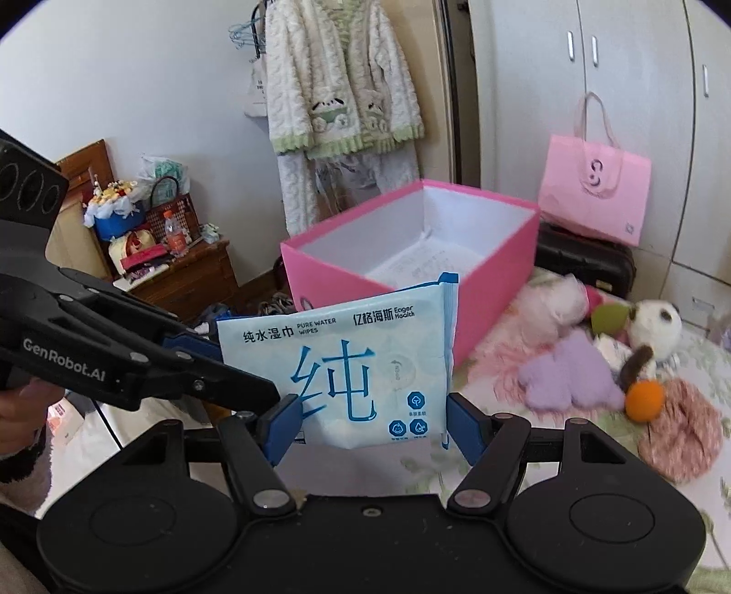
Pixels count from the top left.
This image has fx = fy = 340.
[INFO] 3D distance between the wipes pack near [352, 366] and the surface at [345, 94] (inches): 41.6
[INFO] extra camera distance the surface at [239, 299] compared to the surface at [101, 455] (inches): 29.4
[INFO] distance camera to the wipes pack near [352, 366] (inches): 5.6
[INFO] distance from camera to the surface at [253, 278] (inches): 66.5
[INFO] range to the surface at [345, 94] (inches): 35.2
[INFO] depth to the surface at [141, 281] (inches): 37.9
[INFO] nearer to lens (the surface at [316, 74] / the surface at [283, 273]): surface at [316, 74]
